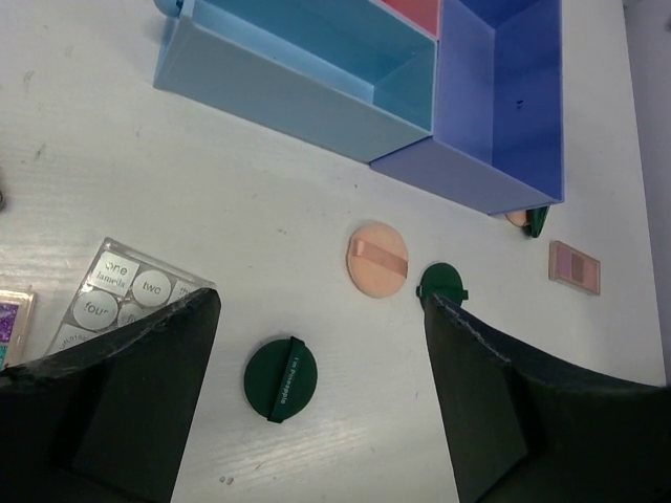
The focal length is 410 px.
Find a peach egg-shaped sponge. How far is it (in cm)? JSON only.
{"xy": [379, 252], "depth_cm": 32.0}
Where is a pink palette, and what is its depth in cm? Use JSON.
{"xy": [574, 267], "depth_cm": 49.8}
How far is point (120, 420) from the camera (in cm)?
8.5
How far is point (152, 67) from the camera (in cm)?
24.8
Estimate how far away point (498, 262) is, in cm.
42.5
